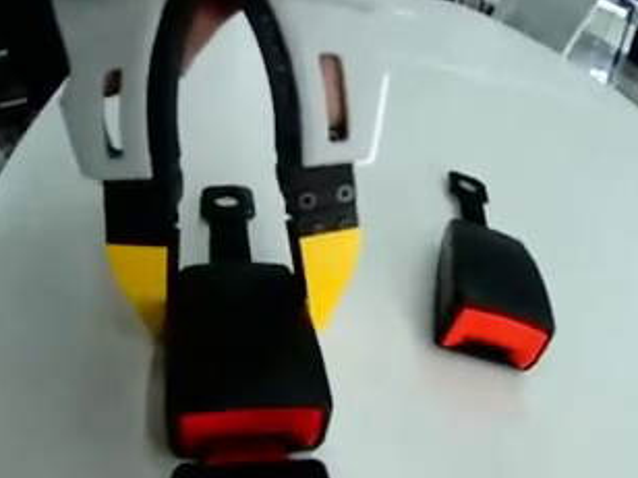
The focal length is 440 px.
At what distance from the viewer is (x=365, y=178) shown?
0.903ft

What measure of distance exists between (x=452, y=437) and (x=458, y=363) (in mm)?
36

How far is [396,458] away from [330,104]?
0.119 meters

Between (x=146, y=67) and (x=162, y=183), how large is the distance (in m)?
0.037

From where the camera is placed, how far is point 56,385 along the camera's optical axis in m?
0.135

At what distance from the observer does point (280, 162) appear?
0.139 meters

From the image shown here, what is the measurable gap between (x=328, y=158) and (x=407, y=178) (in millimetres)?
160

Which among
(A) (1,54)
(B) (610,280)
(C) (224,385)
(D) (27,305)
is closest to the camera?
(C) (224,385)

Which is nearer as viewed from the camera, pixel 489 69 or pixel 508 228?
pixel 508 228

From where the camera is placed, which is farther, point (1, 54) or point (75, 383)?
point (1, 54)

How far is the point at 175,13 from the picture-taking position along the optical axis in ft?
0.362

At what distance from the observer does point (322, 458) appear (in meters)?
0.135

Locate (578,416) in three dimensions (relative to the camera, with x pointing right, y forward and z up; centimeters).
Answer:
(12.3, 16.4, -7.2)

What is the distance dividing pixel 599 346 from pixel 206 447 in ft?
0.684

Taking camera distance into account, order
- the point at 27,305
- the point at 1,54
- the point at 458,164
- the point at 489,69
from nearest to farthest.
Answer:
the point at 27,305
the point at 458,164
the point at 489,69
the point at 1,54

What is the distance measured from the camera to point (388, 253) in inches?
8.77

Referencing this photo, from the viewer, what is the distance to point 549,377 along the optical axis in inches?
7.03

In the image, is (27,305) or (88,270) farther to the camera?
(88,270)

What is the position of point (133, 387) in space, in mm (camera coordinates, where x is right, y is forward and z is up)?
(-67, 142, -53)

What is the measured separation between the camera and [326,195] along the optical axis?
0.141 meters

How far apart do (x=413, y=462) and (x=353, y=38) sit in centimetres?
13.9

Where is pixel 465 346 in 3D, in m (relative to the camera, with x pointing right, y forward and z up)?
(0.063, 0.176, -0.043)

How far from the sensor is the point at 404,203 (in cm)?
26.2
